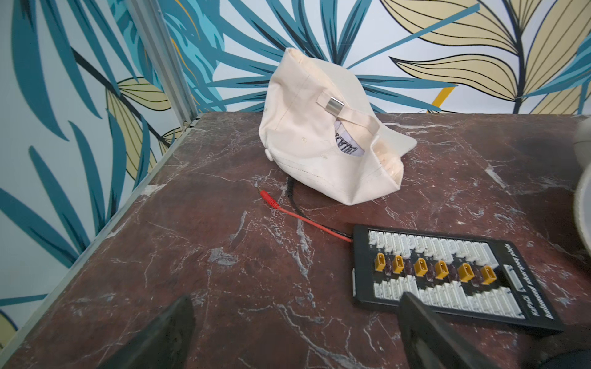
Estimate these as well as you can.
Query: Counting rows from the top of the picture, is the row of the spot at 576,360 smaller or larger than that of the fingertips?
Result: Larger
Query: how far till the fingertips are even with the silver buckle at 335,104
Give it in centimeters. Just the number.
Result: 24.3
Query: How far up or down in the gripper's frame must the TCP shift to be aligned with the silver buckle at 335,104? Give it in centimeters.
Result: 5.1 up
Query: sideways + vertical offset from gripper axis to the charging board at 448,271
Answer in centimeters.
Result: 12.9 right / 5.3 down
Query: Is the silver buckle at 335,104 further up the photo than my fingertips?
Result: Yes
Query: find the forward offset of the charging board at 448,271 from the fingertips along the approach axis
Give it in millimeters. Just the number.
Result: 62
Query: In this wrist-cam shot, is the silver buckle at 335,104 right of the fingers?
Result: Yes
